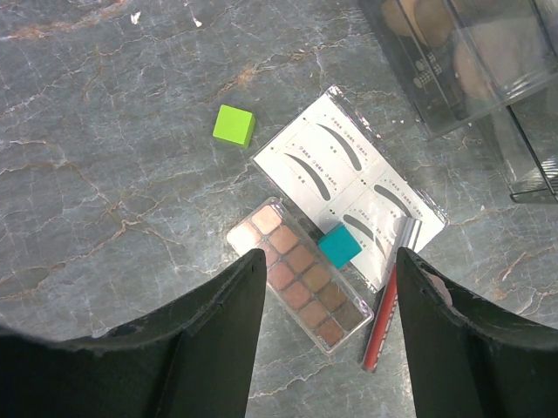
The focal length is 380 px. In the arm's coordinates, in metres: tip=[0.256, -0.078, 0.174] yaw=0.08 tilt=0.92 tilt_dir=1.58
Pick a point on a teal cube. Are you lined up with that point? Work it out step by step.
Teal cube: at (340, 247)
Spot straight below the gripper: (311, 240)
Error right in the image: about 0.022 m
Error up in the image: about -0.005 m
Image right, in the arm's axes = (cos(yaw), sin(yaw)) = (cos(0.08), sin(0.08)) = (0.997, 0.080)
Image up, in the arm's axes = (-sin(yaw), cos(yaw)) = (-0.080, 0.997)
Move = error right * image right + error up * image up = 0.022 * (0.997, 0.080) + (-0.005) * (-0.080, 0.997) = (0.022, -0.003) m
New position = tip + move = (0.256, -0.078) + (0.022, -0.003) = (0.278, -0.081) m
Length of the move = sqrt(0.022^2 + (-0.003)^2) = 0.022 m
Lined up (within 0.02 m)? 0.022 >= 0.02, so no
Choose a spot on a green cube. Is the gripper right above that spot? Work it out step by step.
Green cube: at (234, 121)
Spot straight below the gripper: (311, 240)
Error right in the image: about -0.058 m
Error up in the image: about 0.090 m
Image right, in the arm's axes = (cos(yaw), sin(yaw)) = (cos(0.08), sin(0.08)) = (0.997, 0.080)
Image up, in the arm's axes = (-sin(yaw), cos(yaw)) = (-0.080, 0.997)
Move = error right * image right + error up * image up = -0.058 * (0.997, 0.080) + 0.090 * (-0.080, 0.997) = (-0.065, 0.085) m
New position = tip + move = (0.256, -0.078) + (-0.065, 0.085) = (0.191, 0.007) m
Length of the move = sqrt((-0.065)^2 + 0.085^2) = 0.107 m
Lined up (within 0.02 m)? 0.107 >= 0.02, so no
